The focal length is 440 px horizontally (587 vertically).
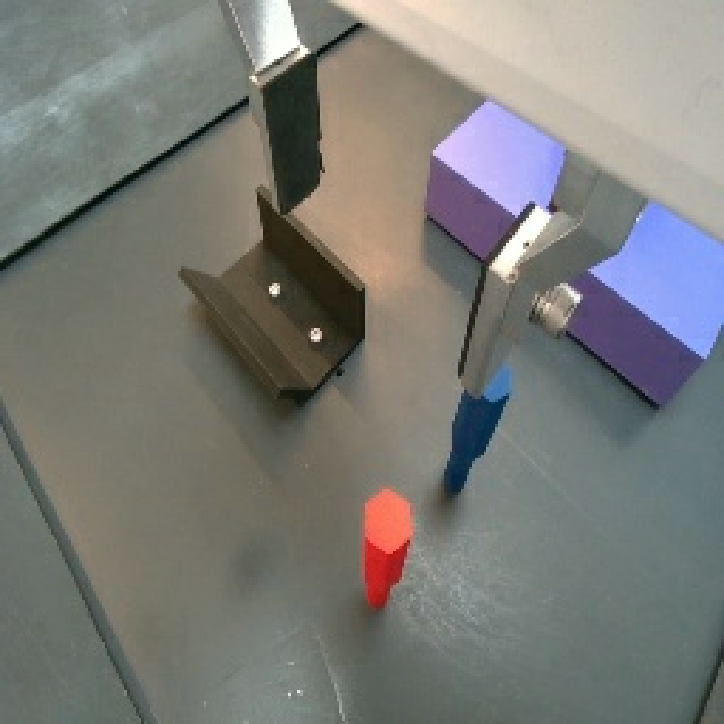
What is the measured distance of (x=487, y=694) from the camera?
0.25 meters

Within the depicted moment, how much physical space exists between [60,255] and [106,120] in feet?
0.36

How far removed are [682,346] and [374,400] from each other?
0.21 m

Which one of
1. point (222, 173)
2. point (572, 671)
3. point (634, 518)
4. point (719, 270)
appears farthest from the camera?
point (222, 173)

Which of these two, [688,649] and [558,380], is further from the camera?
[558,380]

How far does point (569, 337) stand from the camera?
35.9 centimetres

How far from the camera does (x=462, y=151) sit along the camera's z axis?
0.38 meters

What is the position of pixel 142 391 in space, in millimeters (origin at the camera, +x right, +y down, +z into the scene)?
(-163, 17, 338)

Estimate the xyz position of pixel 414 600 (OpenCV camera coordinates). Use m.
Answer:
(0.038, 0.112, 0.275)

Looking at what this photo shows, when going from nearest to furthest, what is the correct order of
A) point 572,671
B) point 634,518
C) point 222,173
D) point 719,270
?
point 572,671 → point 634,518 → point 719,270 → point 222,173

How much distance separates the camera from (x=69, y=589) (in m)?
0.27

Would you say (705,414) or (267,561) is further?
(705,414)

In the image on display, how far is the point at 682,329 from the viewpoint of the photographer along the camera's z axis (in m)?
0.29

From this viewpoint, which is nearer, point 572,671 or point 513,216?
point 572,671

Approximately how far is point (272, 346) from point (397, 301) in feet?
0.36

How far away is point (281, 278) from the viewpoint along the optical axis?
0.38m

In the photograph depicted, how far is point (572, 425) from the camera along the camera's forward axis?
0.33m

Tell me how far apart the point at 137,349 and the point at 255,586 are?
0.587 ft

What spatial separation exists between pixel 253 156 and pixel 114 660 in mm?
356

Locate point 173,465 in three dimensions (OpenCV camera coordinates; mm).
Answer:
(-128, 55, 313)

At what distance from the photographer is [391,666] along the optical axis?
10.22 inches

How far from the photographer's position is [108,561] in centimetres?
28.5

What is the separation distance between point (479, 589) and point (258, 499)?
15.1 centimetres
